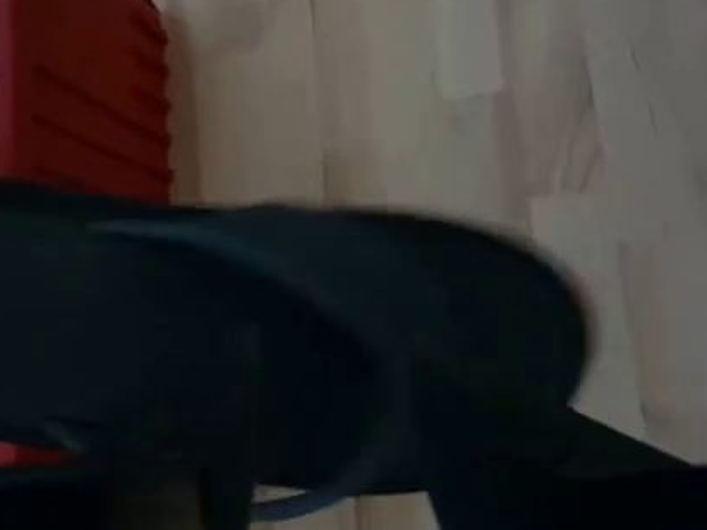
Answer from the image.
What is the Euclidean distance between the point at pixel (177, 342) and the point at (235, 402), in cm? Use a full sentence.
The vector from the point at pixel (177, 342) to the point at (235, 402) has a length of 10.8 cm.
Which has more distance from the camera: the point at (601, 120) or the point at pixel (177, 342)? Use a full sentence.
Of the point at pixel (177, 342) and the point at (601, 120), the camera is farther from the point at (601, 120).
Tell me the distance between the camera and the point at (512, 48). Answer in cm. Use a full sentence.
The camera is separated from the point at (512, 48) by 40.3 cm.
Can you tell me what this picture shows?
A blurry, dark rounded object stretches across a pale wood-plank surface, with something red and ridged in the upper left corner.
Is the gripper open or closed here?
Can't tell; it's too dark
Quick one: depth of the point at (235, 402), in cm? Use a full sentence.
The distance between the lens and the point at (235, 402) is 7.4 cm.
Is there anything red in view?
Yes, there is something red at the left side of the photo.
